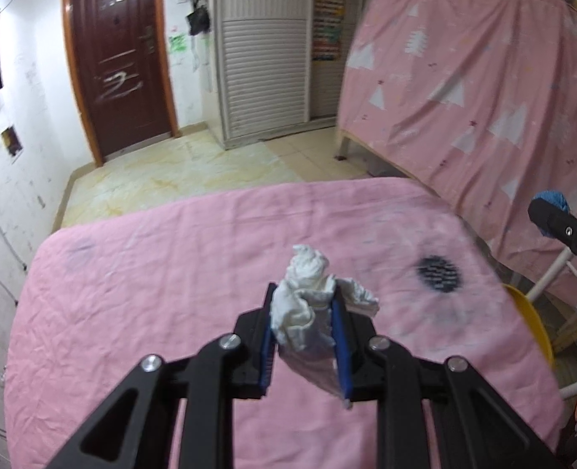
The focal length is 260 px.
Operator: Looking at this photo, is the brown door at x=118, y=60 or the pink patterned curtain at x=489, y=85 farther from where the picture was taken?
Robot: From the camera's viewpoint, the farther of the brown door at x=118, y=60 and the pink patterned curtain at x=489, y=85 is the brown door.
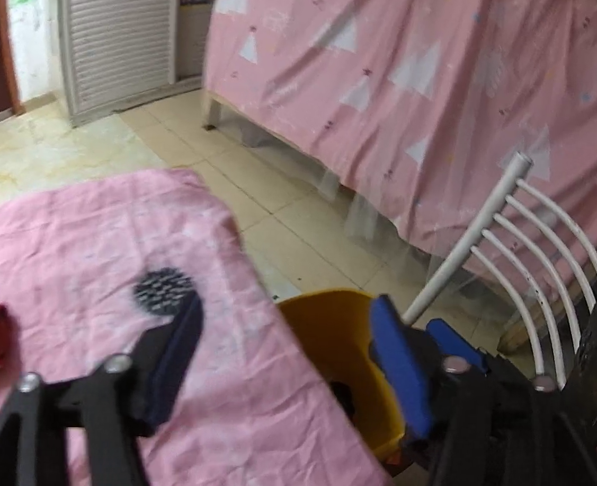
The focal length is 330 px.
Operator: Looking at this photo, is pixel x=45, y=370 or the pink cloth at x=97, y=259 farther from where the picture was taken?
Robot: From the camera's viewpoint, the farther of pixel x=45, y=370 and the pink cloth at x=97, y=259 is the pink cloth at x=97, y=259.
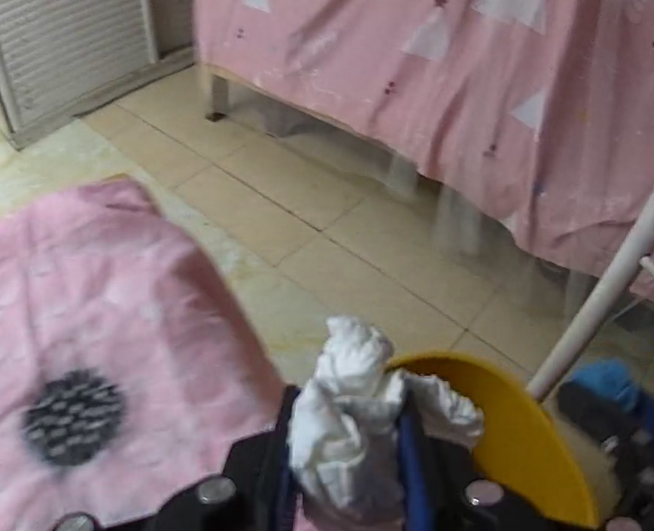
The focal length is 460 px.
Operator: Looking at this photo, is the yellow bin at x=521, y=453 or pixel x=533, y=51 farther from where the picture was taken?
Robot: From the camera's viewpoint, the farther of the yellow bin at x=521, y=453 and pixel x=533, y=51 is pixel x=533, y=51.
